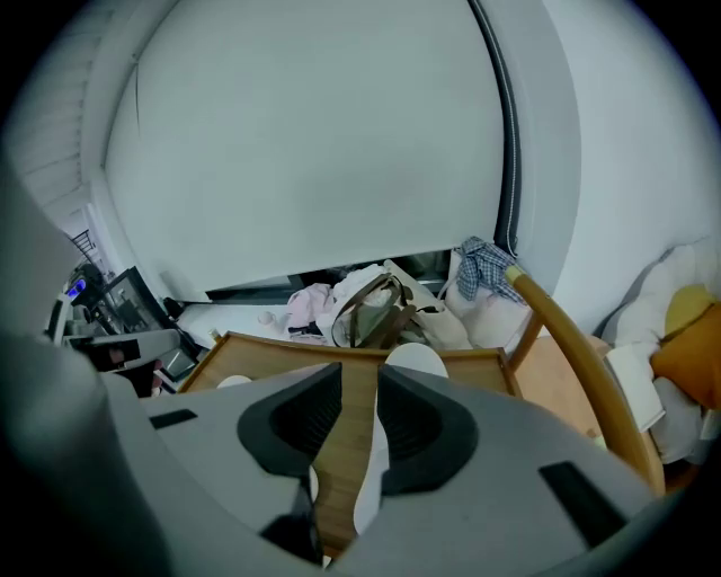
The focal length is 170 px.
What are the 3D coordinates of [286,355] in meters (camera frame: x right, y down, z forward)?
(-0.153, 0.147, 0.321)

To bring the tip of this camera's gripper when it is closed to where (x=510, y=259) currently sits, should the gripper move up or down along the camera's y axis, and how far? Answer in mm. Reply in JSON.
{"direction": "up", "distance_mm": 124}

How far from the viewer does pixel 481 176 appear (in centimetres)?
42.3

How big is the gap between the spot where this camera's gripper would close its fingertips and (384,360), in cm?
18.8

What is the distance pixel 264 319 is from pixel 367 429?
0.685 m

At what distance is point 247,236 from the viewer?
2.101 ft

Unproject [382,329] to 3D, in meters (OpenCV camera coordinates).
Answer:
(0.063, 0.129, 0.478)

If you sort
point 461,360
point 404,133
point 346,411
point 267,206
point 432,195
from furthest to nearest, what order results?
point 267,206, point 432,195, point 404,133, point 461,360, point 346,411

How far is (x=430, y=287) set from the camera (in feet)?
2.455

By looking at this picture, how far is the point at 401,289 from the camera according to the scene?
19.55 inches

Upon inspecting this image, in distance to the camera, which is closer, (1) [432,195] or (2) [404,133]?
(2) [404,133]

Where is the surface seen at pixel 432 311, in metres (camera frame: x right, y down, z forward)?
(0.172, 0.065, 0.390)

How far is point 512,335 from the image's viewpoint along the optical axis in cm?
35.9

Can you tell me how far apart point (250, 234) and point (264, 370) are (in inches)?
22.92

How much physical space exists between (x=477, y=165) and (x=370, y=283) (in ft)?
1.709

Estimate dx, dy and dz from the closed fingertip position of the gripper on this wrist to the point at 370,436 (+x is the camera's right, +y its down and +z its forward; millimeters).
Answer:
(19, 148, 74)

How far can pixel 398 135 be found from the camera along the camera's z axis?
1.287 ft

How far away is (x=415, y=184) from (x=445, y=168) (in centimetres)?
10.8

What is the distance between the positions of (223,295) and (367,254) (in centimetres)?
132.0

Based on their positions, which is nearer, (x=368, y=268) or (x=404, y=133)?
(x=404, y=133)

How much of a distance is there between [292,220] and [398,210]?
1.259ft

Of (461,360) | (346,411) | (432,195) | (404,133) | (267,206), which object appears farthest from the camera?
(267,206)

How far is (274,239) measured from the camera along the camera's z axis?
64.1 centimetres

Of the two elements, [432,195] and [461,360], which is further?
[432,195]

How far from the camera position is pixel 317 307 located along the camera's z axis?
0.724 meters

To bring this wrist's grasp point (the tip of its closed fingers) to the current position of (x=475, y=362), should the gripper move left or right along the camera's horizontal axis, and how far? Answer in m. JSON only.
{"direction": "right", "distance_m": 0.191}

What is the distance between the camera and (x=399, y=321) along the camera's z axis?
0.418 m
